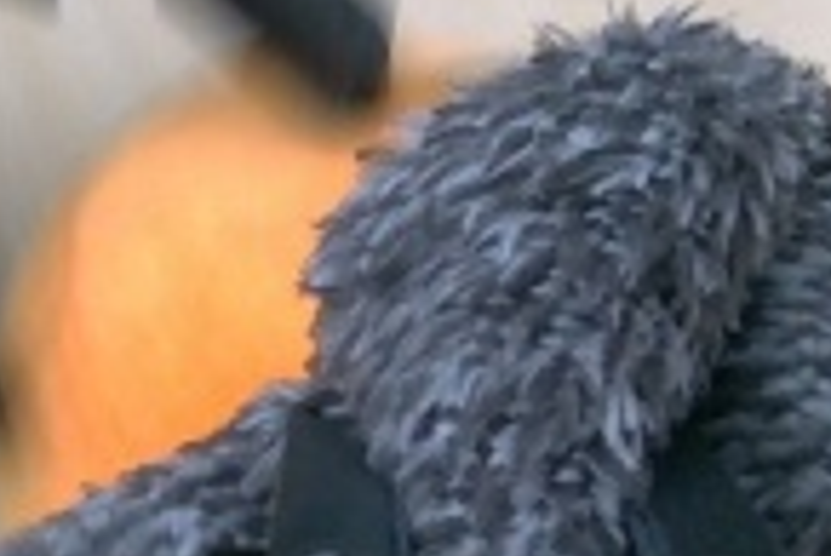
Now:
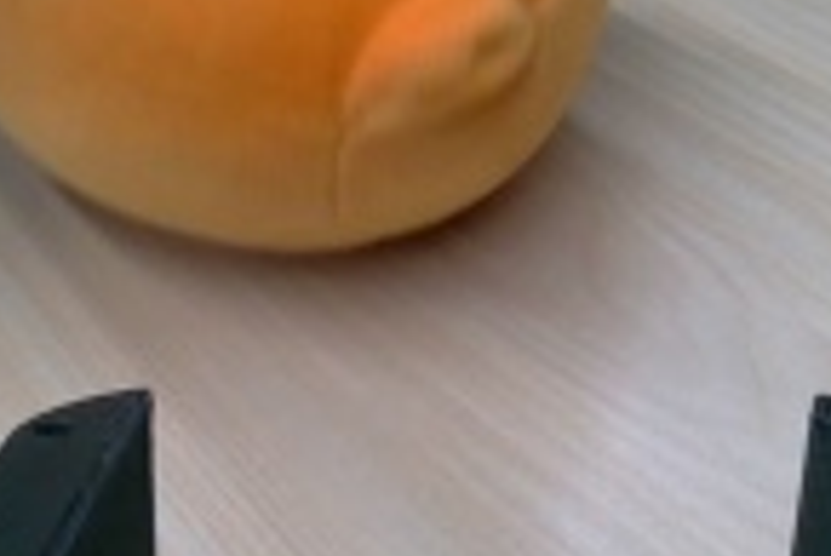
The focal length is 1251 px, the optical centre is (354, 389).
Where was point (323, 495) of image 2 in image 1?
out of view
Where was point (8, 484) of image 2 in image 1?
on the gripper
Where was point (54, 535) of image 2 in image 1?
on the gripper
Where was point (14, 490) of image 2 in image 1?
on the gripper
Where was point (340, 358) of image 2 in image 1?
out of view
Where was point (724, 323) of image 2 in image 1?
out of view
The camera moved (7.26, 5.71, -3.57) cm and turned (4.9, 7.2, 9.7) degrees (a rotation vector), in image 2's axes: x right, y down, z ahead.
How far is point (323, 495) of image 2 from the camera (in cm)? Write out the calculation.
Match in image 1: out of view, so can't triangulate
Depth by eye ≈ 22.7 cm
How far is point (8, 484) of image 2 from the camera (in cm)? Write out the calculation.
Match in image 1: it moves with the camera, so can't triangulate
Depth by eye ≈ 8.8 cm
